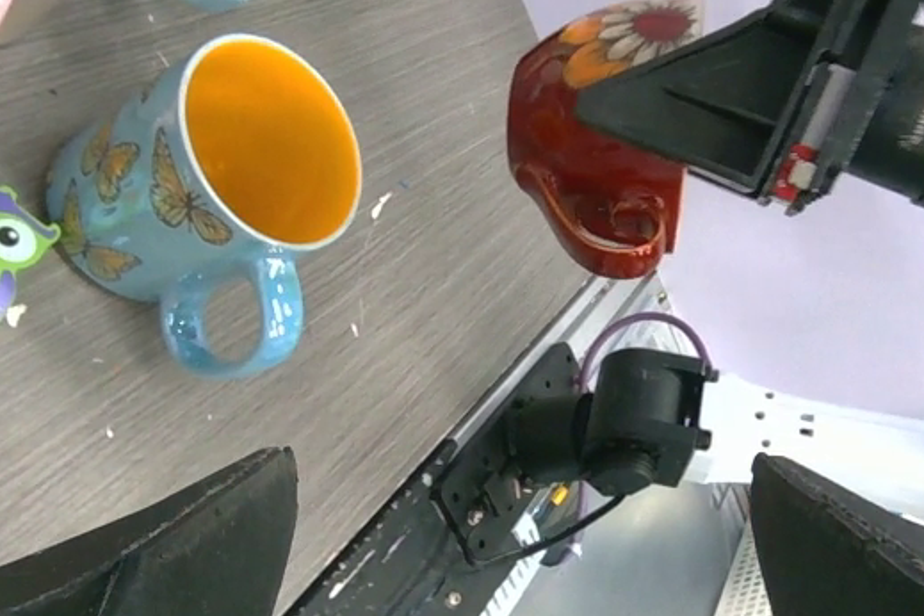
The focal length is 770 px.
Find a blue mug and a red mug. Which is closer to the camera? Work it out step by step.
Blue mug: at (205, 184), depth ≈ 27.2 cm
Red mug: at (604, 189), depth ≈ 32.1 cm
Depths: 27.2 < 32.1
Answer: blue mug
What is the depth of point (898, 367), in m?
0.737
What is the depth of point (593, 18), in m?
0.323
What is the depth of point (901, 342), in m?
0.723
